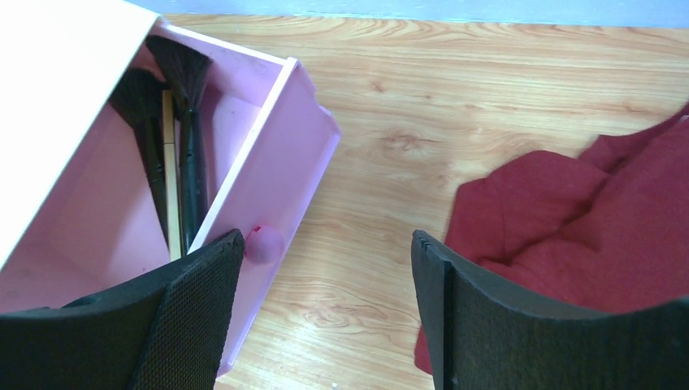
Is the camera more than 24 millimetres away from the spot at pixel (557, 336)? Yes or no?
yes
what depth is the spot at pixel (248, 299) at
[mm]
181 millimetres, roughly.
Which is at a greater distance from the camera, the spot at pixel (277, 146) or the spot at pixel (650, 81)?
Looks like the spot at pixel (650, 81).
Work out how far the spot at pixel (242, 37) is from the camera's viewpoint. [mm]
It's 448 millimetres away.
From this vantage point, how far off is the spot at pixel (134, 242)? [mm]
Looks like 216 millimetres.
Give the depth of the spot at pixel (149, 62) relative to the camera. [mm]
The camera is 188 millimetres from the spot at pixel (149, 62).
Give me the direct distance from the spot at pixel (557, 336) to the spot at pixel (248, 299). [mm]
Somewhere around 157 millimetres.
